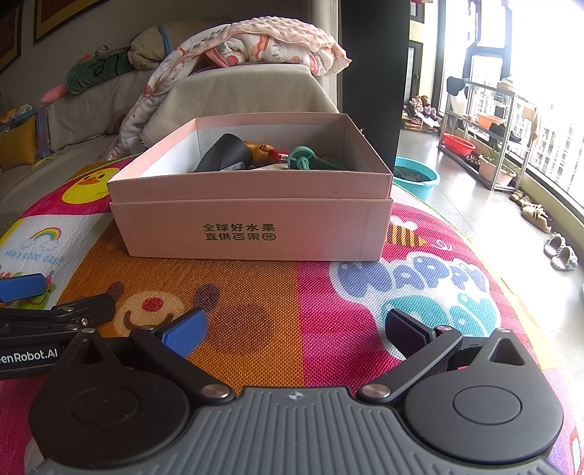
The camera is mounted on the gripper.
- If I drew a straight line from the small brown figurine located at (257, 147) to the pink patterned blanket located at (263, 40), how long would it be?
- Approximately 28 centimetres
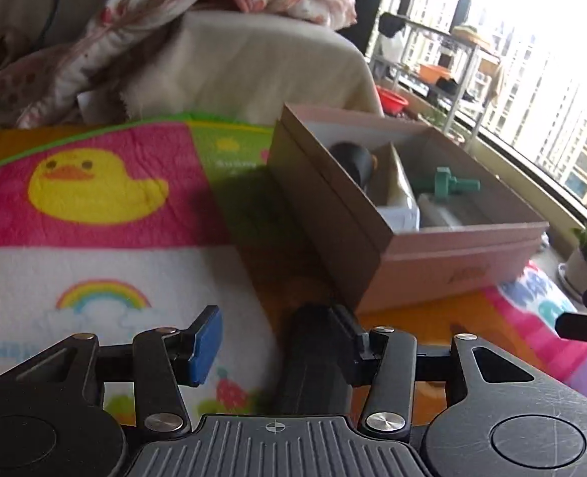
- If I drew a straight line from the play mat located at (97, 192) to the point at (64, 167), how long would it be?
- Approximately 5 centimetres
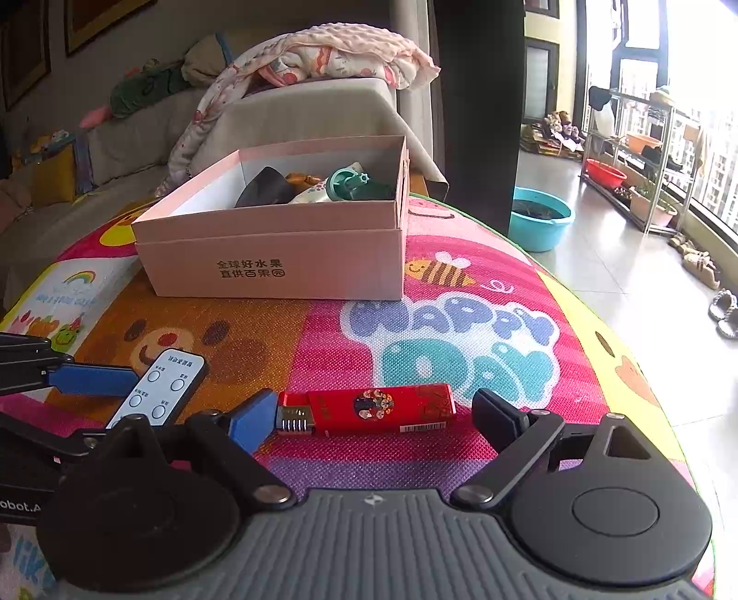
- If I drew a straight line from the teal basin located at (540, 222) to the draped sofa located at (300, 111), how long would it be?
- Approximately 104 centimetres
